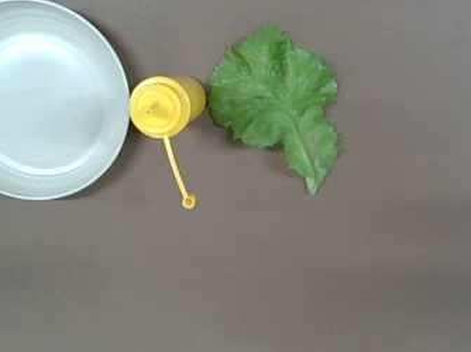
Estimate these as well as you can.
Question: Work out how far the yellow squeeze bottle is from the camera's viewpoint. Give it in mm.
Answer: It's roughly 408 mm from the lens.

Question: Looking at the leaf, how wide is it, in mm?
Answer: Close to 144 mm.

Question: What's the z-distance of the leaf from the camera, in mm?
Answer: 546 mm from the camera.

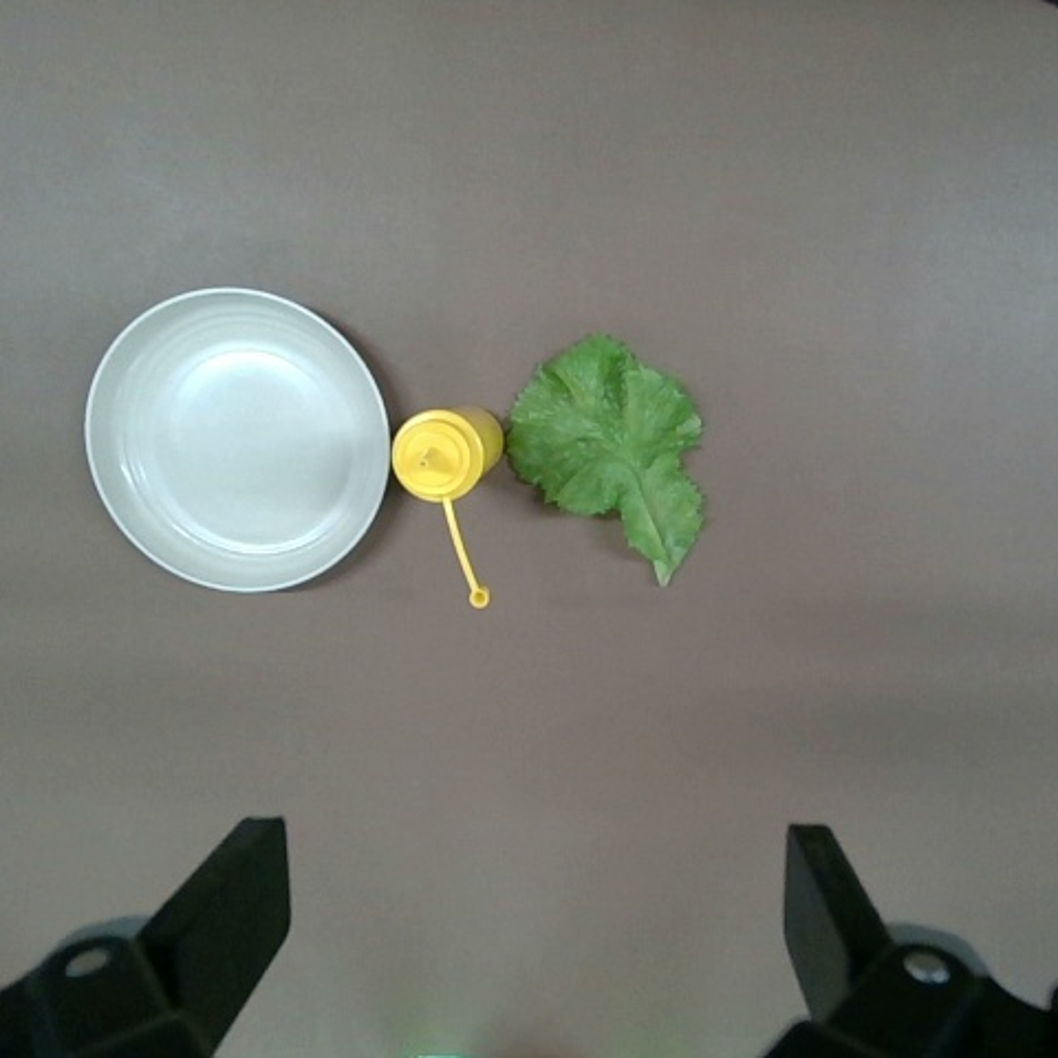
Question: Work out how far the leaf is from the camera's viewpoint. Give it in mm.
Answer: It's roughly 570 mm from the lens.

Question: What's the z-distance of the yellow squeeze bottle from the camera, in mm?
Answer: 429 mm from the camera.

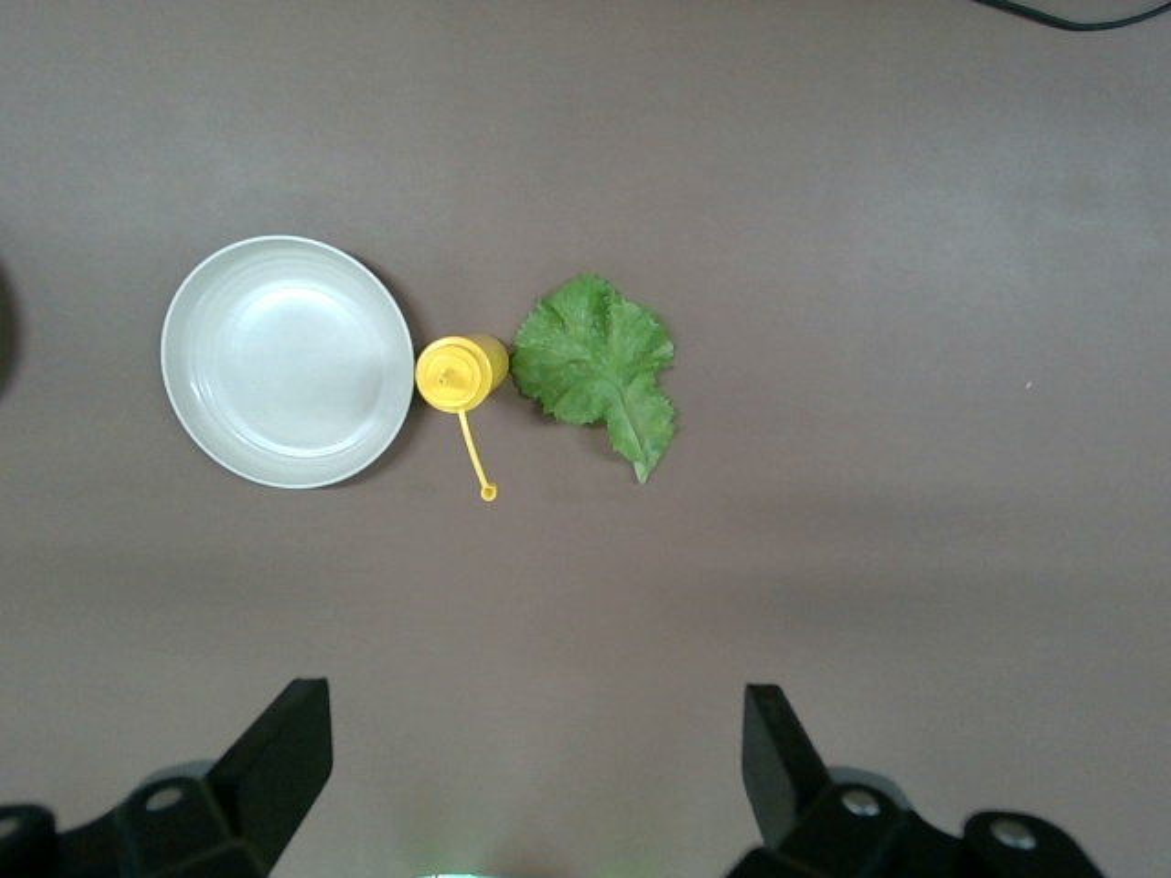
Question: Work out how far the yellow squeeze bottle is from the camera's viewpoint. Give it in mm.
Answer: It's roughly 429 mm from the lens.

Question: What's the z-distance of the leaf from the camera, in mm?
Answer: 569 mm from the camera.

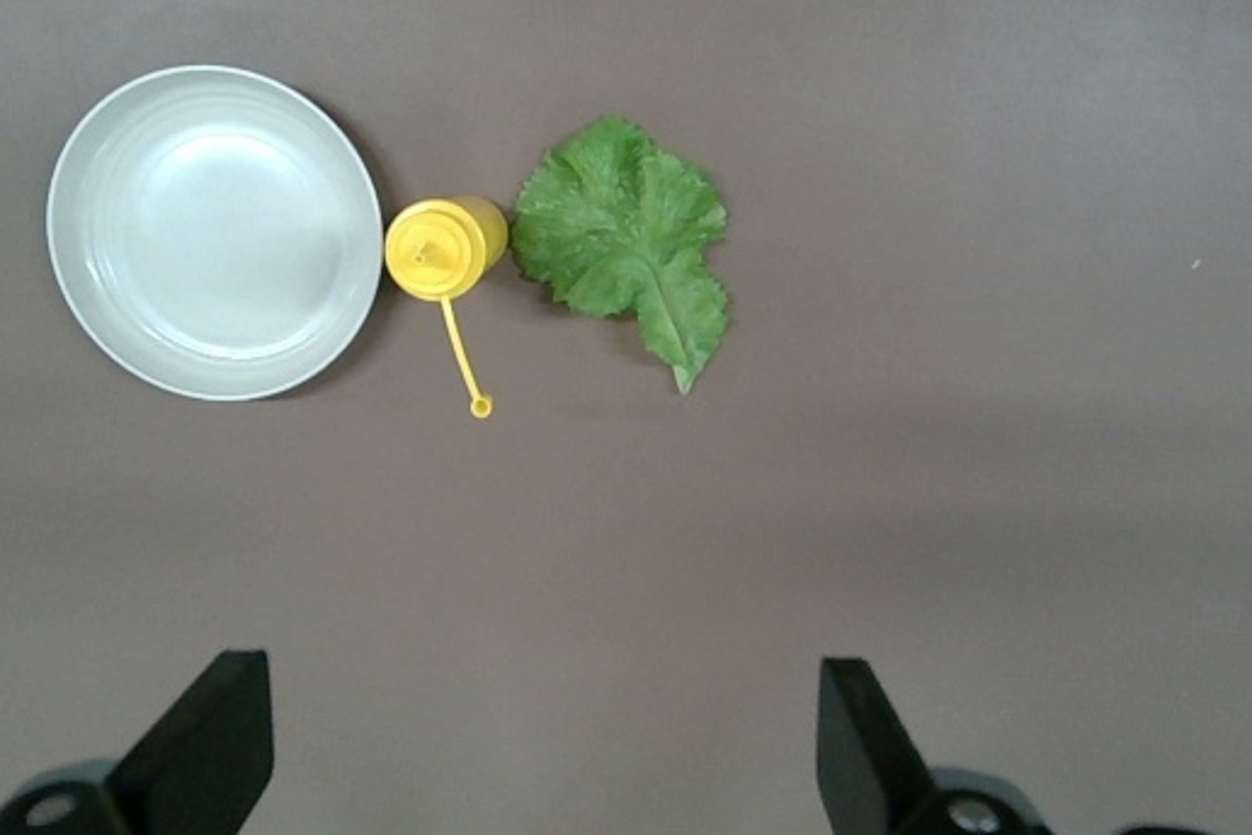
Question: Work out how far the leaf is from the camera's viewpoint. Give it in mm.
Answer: It's roughly 569 mm from the lens.

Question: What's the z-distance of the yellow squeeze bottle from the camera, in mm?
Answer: 428 mm from the camera.

